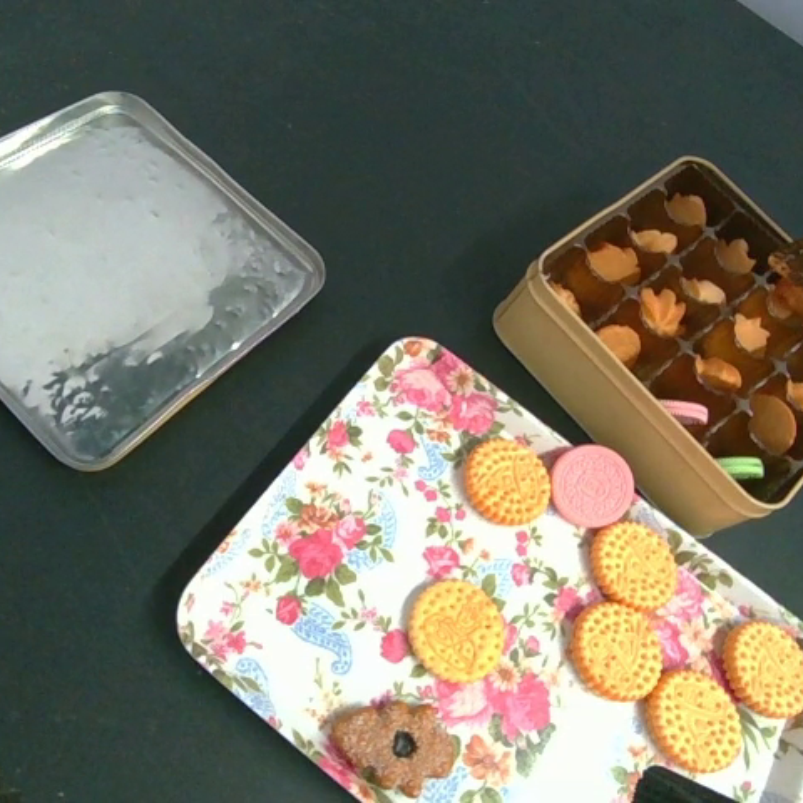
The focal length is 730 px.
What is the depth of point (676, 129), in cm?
56.6
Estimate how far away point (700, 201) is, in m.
0.474
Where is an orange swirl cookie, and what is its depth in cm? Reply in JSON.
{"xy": [616, 651], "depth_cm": 35.8}
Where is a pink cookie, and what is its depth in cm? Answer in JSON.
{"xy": [591, 475], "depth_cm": 39.4}
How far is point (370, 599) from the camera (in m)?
0.353
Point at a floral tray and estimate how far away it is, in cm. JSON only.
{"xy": [363, 527], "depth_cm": 36.8}
